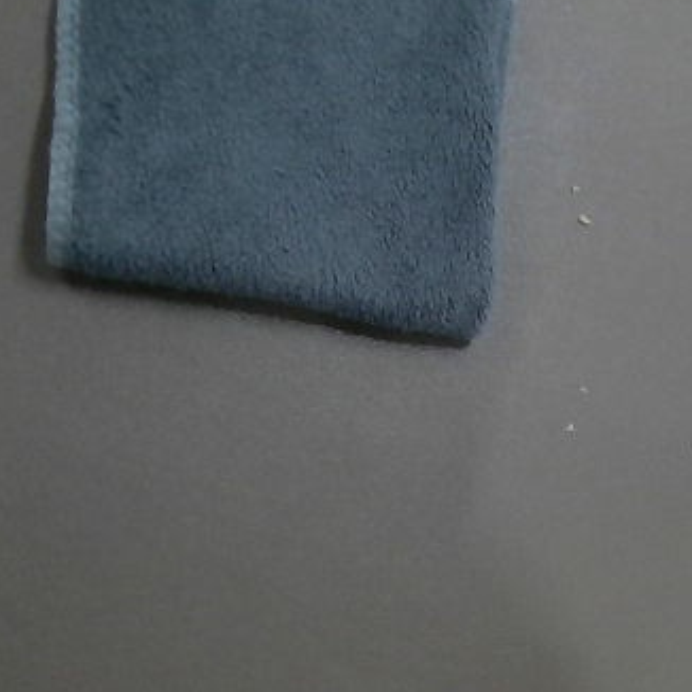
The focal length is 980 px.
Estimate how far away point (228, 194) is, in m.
0.262
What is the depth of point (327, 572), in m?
0.273
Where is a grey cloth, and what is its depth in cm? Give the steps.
Pixel: (277, 130)
Endpoints: (53, 133), (492, 154)
Apparent size = sqrt((492 - 53)**2 + (154 - 133)**2) = 440 px
Physical size ~ 12.1 cm
Distance from the camera = focal length * physical size / apparent size = 980 * 12.1 / 440 = 26.9 cm
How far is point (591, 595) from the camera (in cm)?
30.3
